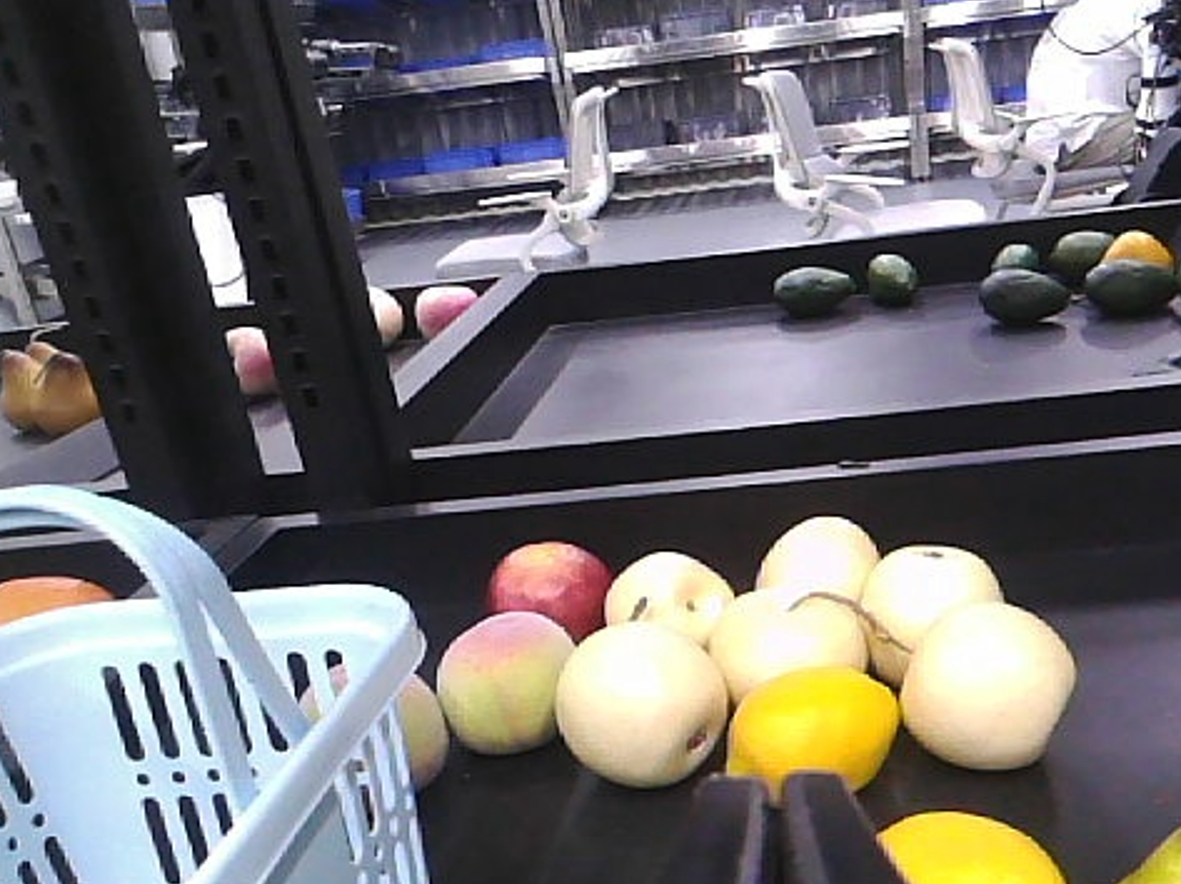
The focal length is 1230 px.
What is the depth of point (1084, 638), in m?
0.710
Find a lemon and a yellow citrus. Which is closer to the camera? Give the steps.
Lemon: at (1132, 245), depth ≈ 135.0 cm
Yellow citrus: at (815, 720), depth ≈ 57.0 cm
Depths: 57.0 < 135.0
Answer: yellow citrus
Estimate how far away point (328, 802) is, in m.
0.423
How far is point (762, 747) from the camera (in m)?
0.565
